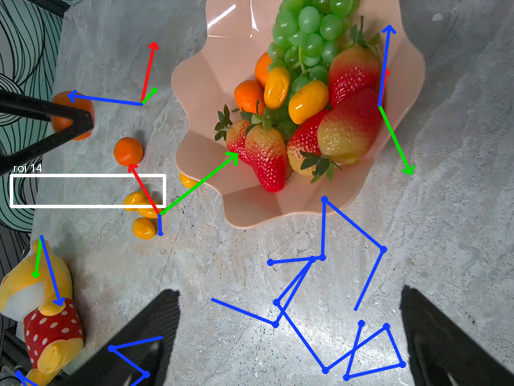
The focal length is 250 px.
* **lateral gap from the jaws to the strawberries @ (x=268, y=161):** left: 0.5 inches
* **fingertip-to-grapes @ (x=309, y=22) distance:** 7.3 inches
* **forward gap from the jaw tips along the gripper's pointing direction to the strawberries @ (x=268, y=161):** 5.3 inches
